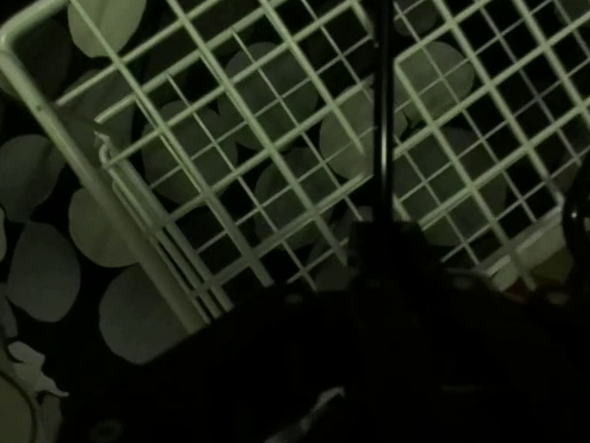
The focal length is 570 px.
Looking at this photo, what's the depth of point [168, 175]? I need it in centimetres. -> 52.1
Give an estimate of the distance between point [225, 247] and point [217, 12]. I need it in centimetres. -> 22.0
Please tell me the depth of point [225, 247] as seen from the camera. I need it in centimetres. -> 54.2
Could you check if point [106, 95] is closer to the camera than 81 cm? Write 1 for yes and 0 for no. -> 1
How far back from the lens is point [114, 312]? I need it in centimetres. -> 53.7
